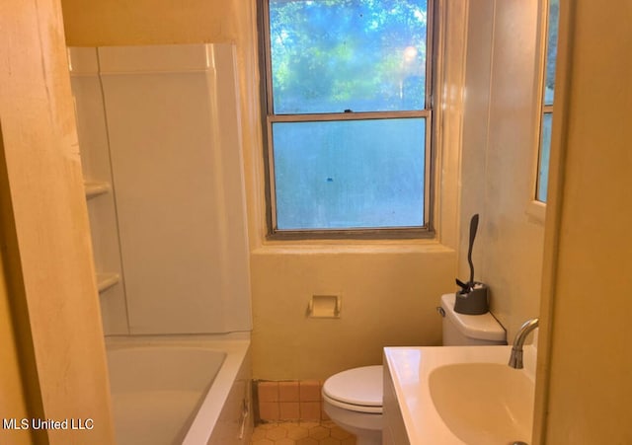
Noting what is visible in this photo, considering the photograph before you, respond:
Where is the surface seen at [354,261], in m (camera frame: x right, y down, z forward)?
(0.18, 0.19, 1.98)

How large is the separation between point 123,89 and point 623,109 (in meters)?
1.91

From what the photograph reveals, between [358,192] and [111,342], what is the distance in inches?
56.9

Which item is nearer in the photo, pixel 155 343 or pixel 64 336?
pixel 64 336

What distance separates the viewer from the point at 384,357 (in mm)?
1256

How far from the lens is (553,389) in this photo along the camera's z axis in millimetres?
518

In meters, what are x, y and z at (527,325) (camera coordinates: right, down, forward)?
(0.45, 0.22, 0.88)

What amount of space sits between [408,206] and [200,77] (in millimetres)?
1149

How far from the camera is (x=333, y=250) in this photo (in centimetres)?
201

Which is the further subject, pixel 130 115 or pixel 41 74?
pixel 130 115

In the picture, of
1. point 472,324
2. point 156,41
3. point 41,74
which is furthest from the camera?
point 156,41

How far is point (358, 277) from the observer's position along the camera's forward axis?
1994 mm

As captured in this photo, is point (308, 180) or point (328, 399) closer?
point (328, 399)

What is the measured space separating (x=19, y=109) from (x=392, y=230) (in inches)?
70.6

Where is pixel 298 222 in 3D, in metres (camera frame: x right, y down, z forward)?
(-0.09, 0.00, 2.13)

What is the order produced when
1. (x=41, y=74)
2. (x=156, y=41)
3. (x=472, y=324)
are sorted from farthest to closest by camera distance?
1. (x=156, y=41)
2. (x=472, y=324)
3. (x=41, y=74)

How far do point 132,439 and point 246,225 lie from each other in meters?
1.06

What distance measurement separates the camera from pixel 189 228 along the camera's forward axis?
6.37ft

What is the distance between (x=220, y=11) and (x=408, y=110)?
95 cm

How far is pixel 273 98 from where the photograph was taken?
79.7 inches

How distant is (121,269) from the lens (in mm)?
1990

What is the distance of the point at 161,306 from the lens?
201cm

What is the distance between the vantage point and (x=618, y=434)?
0.40 meters
